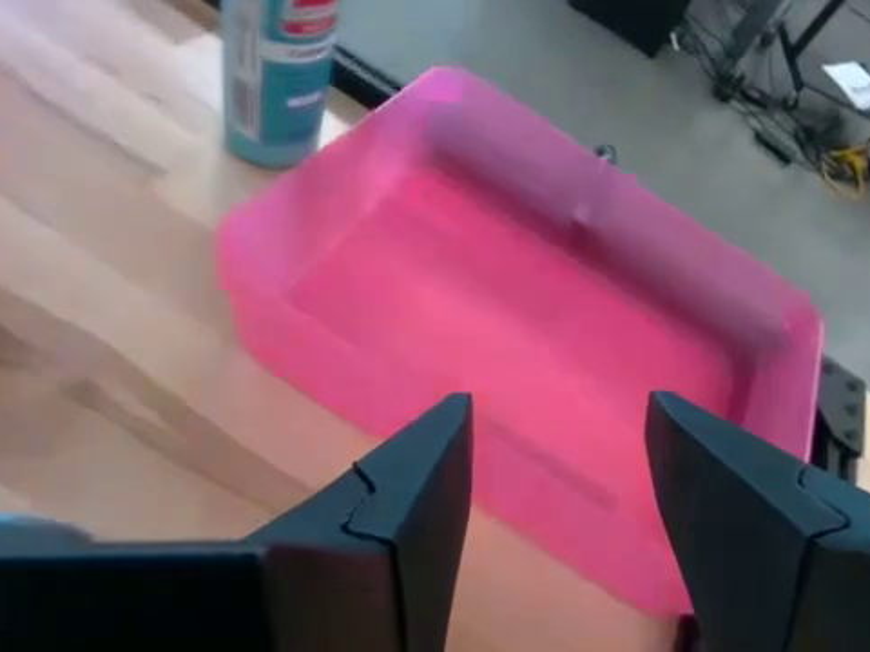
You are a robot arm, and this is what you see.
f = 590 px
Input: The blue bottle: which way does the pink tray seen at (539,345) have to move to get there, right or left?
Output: left
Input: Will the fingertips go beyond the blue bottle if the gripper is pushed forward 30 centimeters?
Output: Yep
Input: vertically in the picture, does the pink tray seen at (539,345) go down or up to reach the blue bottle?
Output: up
